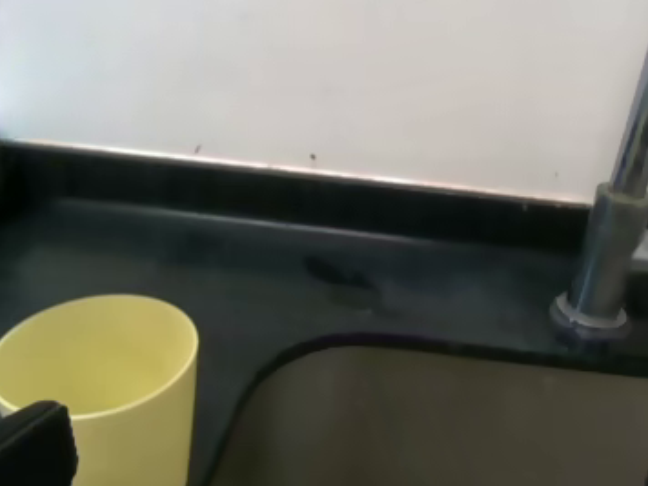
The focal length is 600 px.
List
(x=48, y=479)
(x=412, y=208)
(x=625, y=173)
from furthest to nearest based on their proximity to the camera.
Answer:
1. (x=412, y=208)
2. (x=625, y=173)
3. (x=48, y=479)

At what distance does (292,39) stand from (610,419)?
0.370 m

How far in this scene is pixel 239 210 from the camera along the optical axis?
0.522 meters

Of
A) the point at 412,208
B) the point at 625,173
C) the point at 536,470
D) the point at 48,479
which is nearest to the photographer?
the point at 48,479

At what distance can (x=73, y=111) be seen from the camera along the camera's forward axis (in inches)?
20.90

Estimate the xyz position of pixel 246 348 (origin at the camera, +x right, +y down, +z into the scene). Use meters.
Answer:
(-0.047, 0.065, 0.370)

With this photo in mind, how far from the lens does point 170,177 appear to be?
51.9 centimetres

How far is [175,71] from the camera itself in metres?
0.503

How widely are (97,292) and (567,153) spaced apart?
0.380 m

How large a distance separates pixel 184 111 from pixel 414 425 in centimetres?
31.8

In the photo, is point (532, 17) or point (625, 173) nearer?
point (625, 173)

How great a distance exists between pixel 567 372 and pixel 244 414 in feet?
0.696

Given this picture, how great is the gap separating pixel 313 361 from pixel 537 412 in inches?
6.26

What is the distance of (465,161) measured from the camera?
500mm

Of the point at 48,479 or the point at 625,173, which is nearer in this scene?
the point at 48,479

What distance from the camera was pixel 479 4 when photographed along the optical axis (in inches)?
17.52

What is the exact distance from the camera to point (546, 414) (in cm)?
39.7

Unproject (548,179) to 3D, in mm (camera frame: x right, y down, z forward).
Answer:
(193, -55, 496)

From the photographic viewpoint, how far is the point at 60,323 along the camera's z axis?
0.256 meters

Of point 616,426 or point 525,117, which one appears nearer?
point 616,426

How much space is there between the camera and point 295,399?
0.381 meters

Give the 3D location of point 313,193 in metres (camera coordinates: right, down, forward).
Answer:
(-0.007, -0.042, 0.508)

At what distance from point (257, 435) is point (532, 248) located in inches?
11.33
